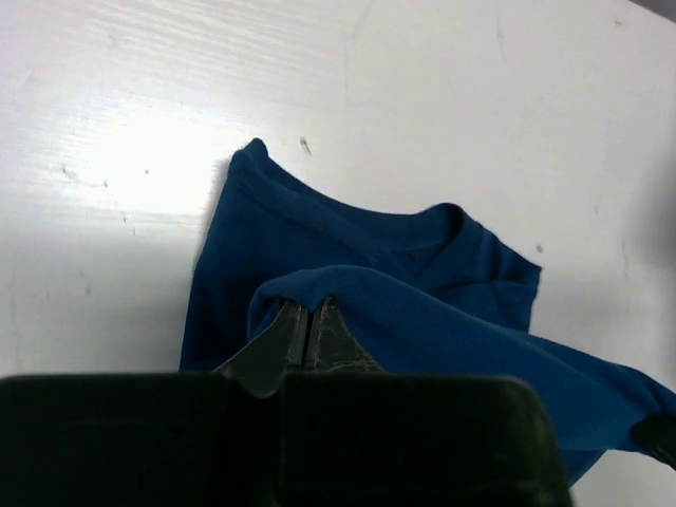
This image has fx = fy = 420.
please estimate depth for the spot at pixel (x=225, y=321)
A) 0.10m B) 0.22m
Answer:
B) 0.22m
Tell me the distance from the viewpoint to the spot at pixel (x=168, y=86).
A) 0.21m B) 0.13m C) 0.34m D) 0.55m
Answer:
A) 0.21m
Given the spot at pixel (x=453, y=131) and the spot at pixel (x=250, y=124), return the one farther from the camera.
A) the spot at pixel (x=250, y=124) B) the spot at pixel (x=453, y=131)
Answer:
B) the spot at pixel (x=453, y=131)
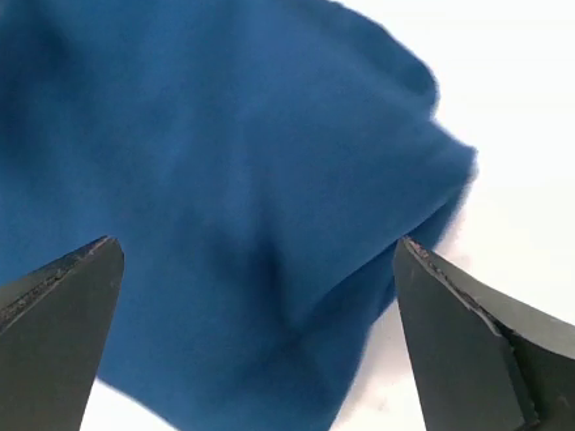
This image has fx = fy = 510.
please estimate depth for the spot at pixel (x=326, y=324)
A) 0.22m B) 0.12m C) 0.06m D) 0.03m
Answer:
A) 0.22m
Tell me the distance from the viewpoint to the spot at pixel (x=54, y=291).
A) 0.10m B) 0.07m
Answer:
A) 0.10m
Given the spot at pixel (x=425, y=405) and the spot at pixel (x=220, y=320), return the one farther from the camera.
A) the spot at pixel (x=220, y=320) B) the spot at pixel (x=425, y=405)
Answer:
A) the spot at pixel (x=220, y=320)
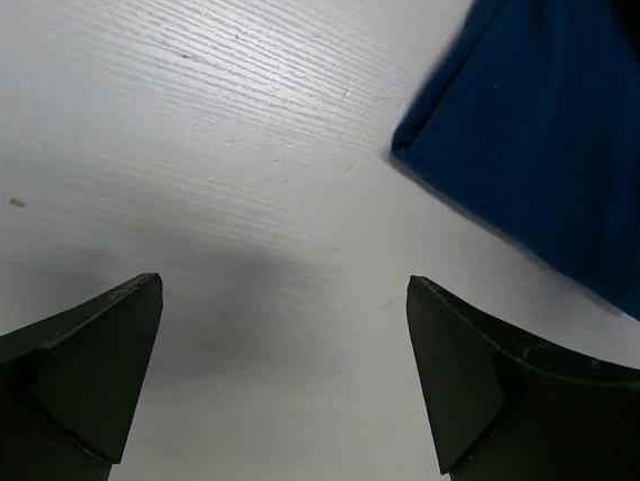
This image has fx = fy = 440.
please estimate depth for the spot at pixel (x=320, y=356)
A) 0.50m B) 1.90m C) 0.98m D) 0.26m
Answer:
D) 0.26m
Tell me the distance from the viewpoint to the spot at pixel (x=219, y=125).
A) 0.21m B) 0.38m
Answer:
A) 0.21m
Given the spot at pixel (x=124, y=309) and the spot at pixel (x=302, y=2), return the one farther from the camera.
A) the spot at pixel (x=302, y=2) B) the spot at pixel (x=124, y=309)
Answer:
A) the spot at pixel (x=302, y=2)
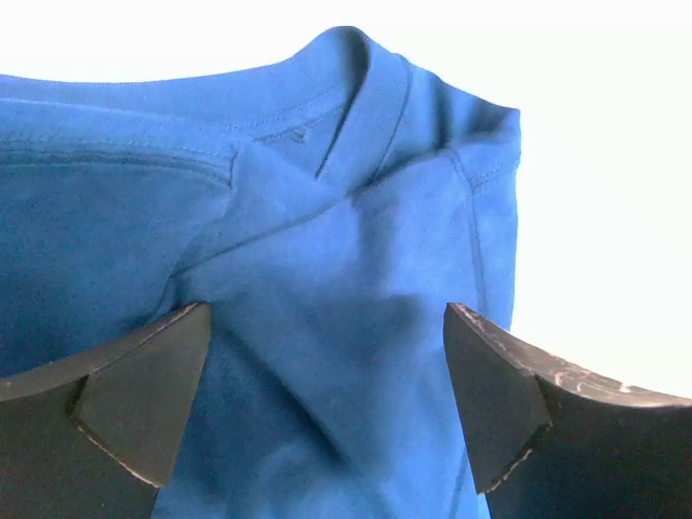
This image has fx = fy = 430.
please estimate depth for the spot at pixel (x=606, y=229)
A) 0.26m B) 0.14m
Answer:
A) 0.26m
Tell me the distance from the viewpoint to the spot at pixel (x=256, y=151).
A) 0.24m B) 0.15m C) 0.09m
Answer:
B) 0.15m
Given the spot at pixel (x=486, y=55) and the spot at pixel (x=243, y=17), return the one farther from the camera.
A) the spot at pixel (x=486, y=55) B) the spot at pixel (x=243, y=17)
Answer:
A) the spot at pixel (x=486, y=55)
